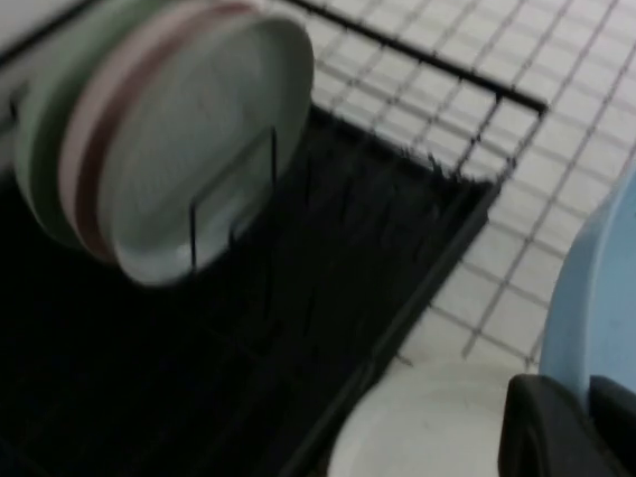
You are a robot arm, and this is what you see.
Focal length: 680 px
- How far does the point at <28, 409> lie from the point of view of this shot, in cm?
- approximately 43.1 centimetres
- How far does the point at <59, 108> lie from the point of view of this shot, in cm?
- approximately 35.4 centimetres
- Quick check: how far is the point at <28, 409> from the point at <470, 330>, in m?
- approximately 0.302 metres
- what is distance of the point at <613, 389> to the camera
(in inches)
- approximately 4.2 inches
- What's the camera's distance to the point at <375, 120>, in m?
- approximately 0.603 metres
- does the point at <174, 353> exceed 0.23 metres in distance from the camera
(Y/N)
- Y
